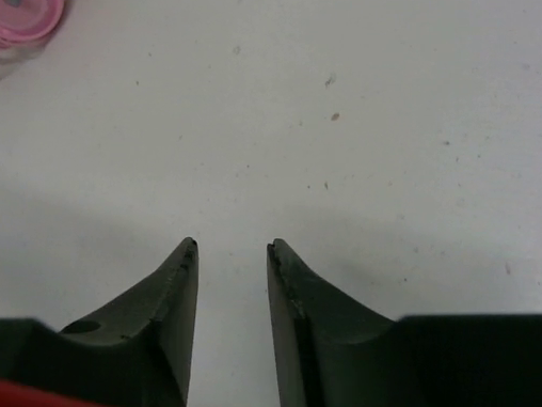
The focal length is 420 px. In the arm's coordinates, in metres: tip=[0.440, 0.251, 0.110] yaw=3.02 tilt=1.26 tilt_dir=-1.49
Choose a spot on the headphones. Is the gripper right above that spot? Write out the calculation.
Headphones: at (9, 6)
Spot straight below the gripper: (339, 284)
Error right in the image ≈ -0.303 m
Error up in the image ≈ 0.297 m
Image right, in the arm's axes = (cos(yaw), sin(yaw)) = (cos(3.02), sin(3.02)) = (-0.993, 0.121)
Image up, in the arm's axes = (-sin(yaw), cos(yaw)) = (-0.121, -0.993)
Move = error right × image right + error up × image up = -0.303 × (-0.993, 0.121) + 0.297 × (-0.121, -0.993) = (0.265, -0.332) m
Target = tip + move = (0.440, 0.251) + (0.265, -0.332) = (0.705, -0.081) m
Length of the move = √(0.265² + (-0.332)²) = 0.425 m
Lined up (within 0.02 m)? 0.425 ≥ 0.02, so no
